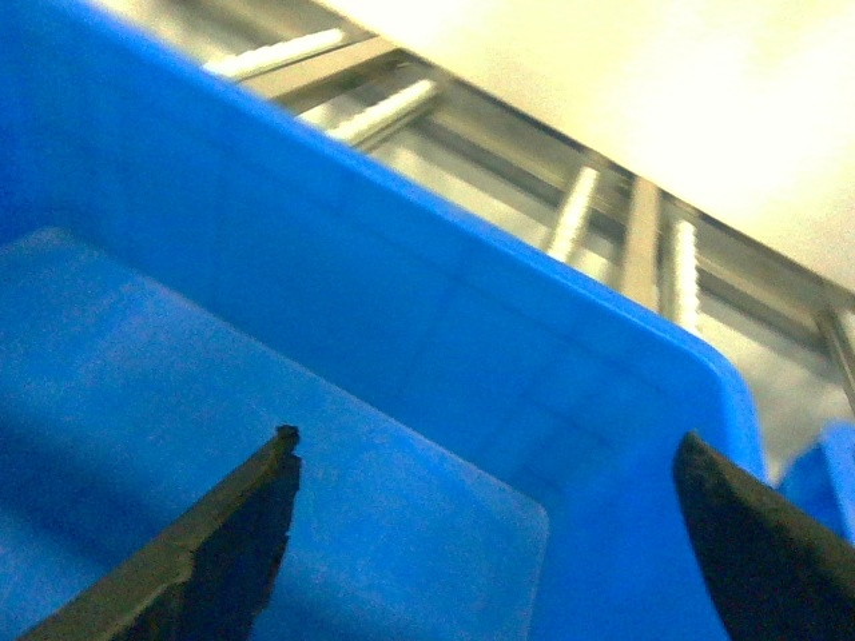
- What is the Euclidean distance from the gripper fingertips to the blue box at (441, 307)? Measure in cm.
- Approx. 18.0 cm
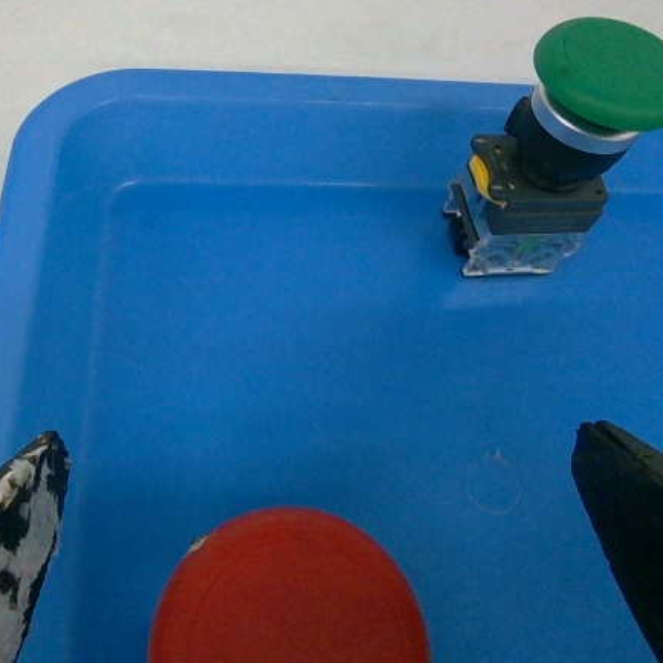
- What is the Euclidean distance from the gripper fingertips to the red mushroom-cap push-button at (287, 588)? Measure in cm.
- Approx. 2.6 cm
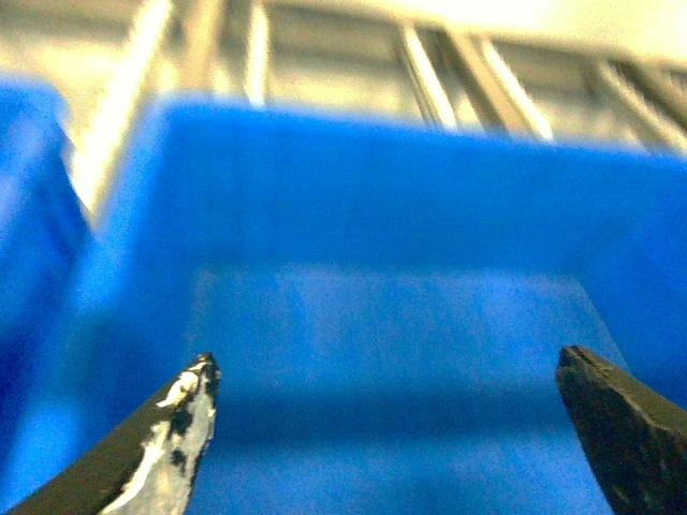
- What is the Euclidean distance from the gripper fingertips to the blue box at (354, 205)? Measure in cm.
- Approx. 24.9 cm
